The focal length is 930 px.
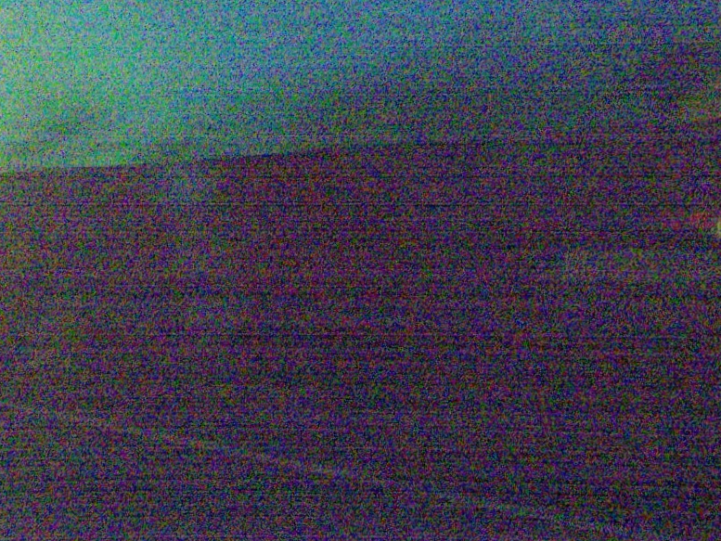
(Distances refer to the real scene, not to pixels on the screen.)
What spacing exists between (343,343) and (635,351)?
7.26 ft

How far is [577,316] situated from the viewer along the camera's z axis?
7.14 metres

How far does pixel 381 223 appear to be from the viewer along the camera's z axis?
807 cm

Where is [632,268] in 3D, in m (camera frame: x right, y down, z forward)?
(1.92, -0.02, 6.90)

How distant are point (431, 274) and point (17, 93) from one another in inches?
250

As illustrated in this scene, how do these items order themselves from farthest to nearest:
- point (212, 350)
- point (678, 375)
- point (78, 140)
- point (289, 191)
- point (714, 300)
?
point (78, 140) → point (212, 350) → point (289, 191) → point (714, 300) → point (678, 375)

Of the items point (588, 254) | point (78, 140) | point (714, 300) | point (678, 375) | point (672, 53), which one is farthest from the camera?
point (672, 53)

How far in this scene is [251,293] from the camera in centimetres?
895

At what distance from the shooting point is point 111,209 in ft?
33.0

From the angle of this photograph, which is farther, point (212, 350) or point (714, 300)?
point (212, 350)

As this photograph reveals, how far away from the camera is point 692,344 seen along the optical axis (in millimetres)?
5635

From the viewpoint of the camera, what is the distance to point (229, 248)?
907 cm

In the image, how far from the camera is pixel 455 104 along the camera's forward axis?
121ft

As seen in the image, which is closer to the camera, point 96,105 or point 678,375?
point 678,375

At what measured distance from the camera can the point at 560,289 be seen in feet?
23.7

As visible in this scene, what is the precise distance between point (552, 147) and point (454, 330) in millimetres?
1660

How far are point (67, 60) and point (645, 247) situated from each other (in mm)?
6741

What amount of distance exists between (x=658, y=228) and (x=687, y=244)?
8.2 inches

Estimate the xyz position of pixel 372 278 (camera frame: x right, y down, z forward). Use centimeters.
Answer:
(9, 6, 815)

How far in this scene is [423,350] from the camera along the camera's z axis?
6.62 metres

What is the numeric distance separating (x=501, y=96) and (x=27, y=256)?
31.9 meters

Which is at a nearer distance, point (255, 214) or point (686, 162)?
point (686, 162)

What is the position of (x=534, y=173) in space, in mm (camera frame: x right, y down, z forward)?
(1309, -723, 7239)
